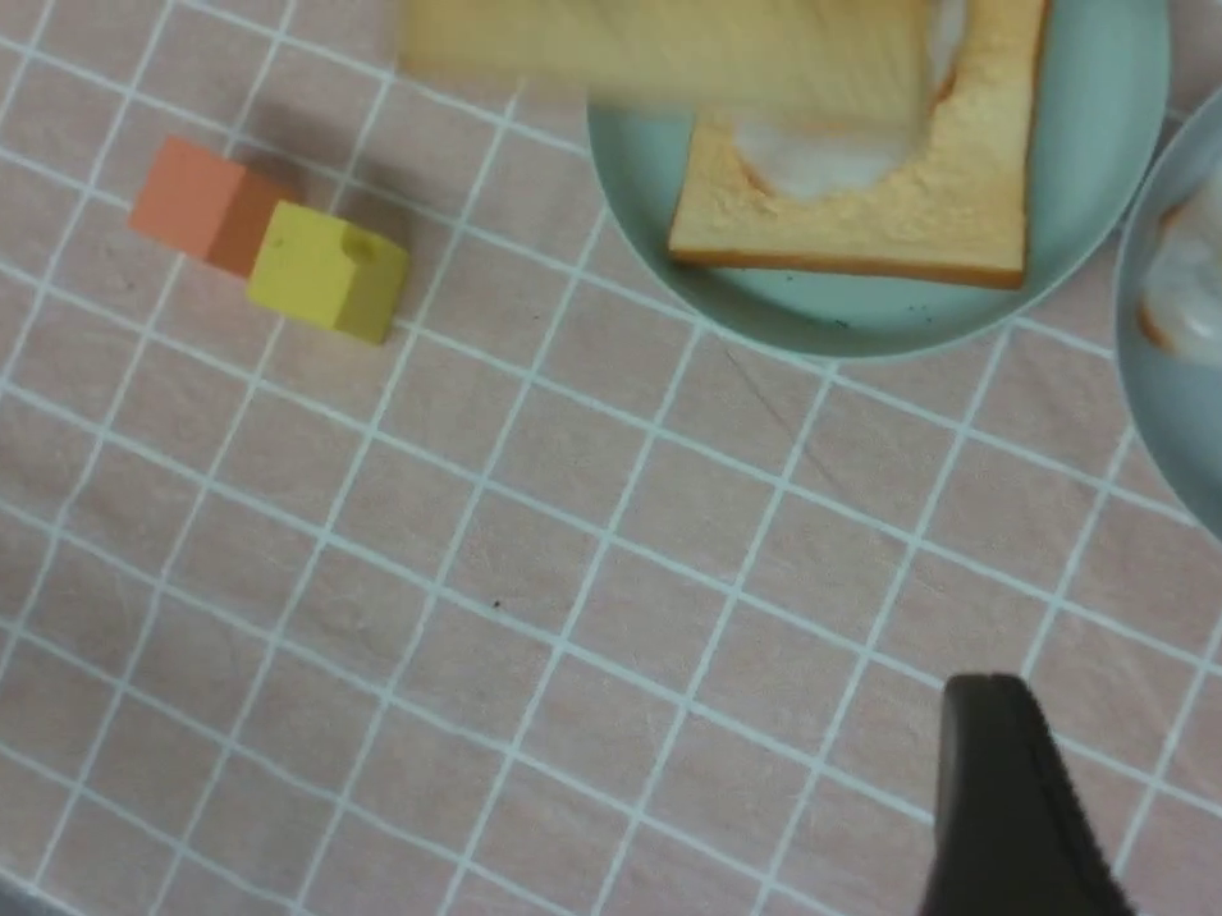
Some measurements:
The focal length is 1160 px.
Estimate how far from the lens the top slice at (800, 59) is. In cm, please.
roughly 22.9 cm
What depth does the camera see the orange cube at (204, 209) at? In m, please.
roughly 0.402 m
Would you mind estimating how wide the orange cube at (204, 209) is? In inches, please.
roughly 1.7 in
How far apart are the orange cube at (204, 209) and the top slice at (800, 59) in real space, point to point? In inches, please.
roughly 10.2 in
